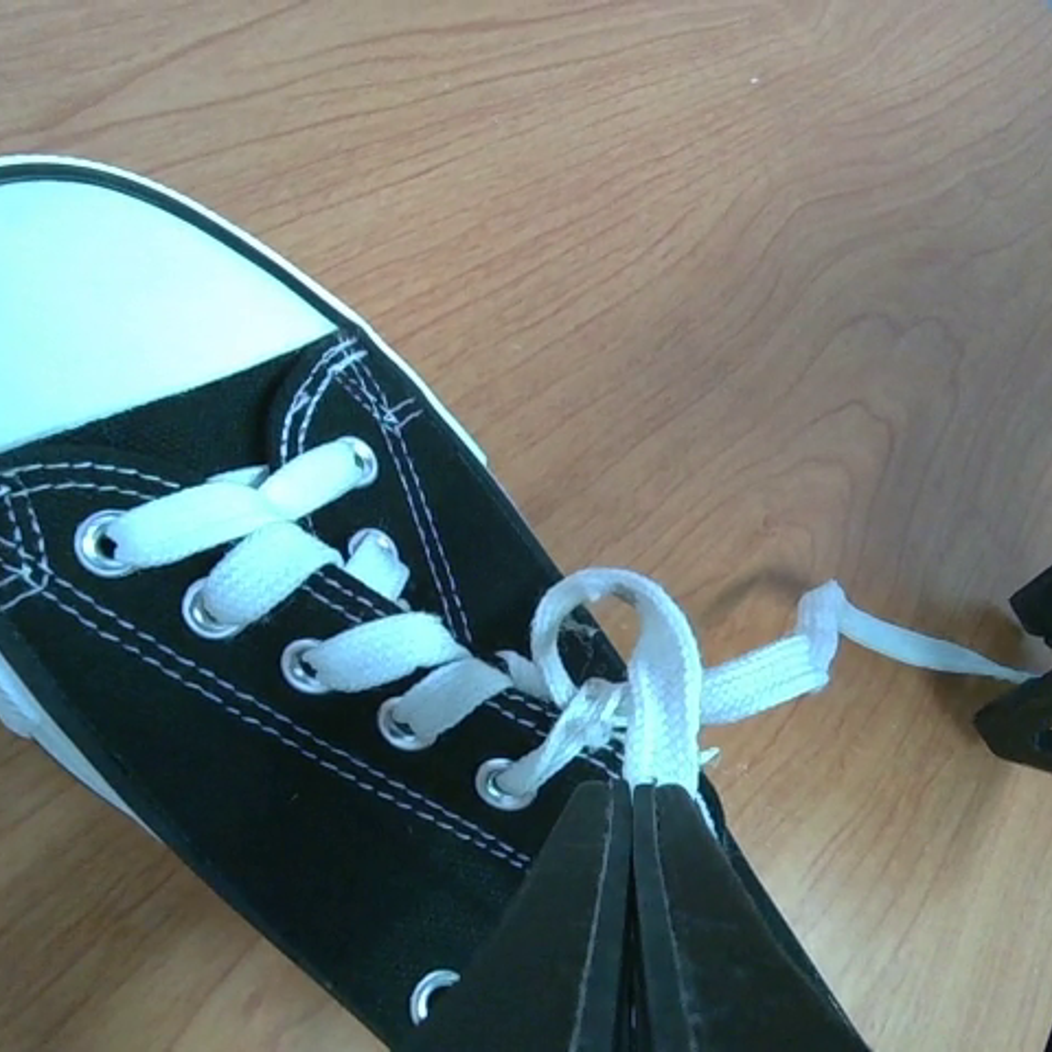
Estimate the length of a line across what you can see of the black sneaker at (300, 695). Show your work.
Physical span ≈ 8.9 cm
Endpoints: (196, 870), (460, 431)
Apparent span = √((460 − 196)² + (870 − 431)²) = 512 px
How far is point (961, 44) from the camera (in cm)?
39.9
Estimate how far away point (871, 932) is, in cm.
20.1
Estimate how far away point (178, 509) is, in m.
0.12
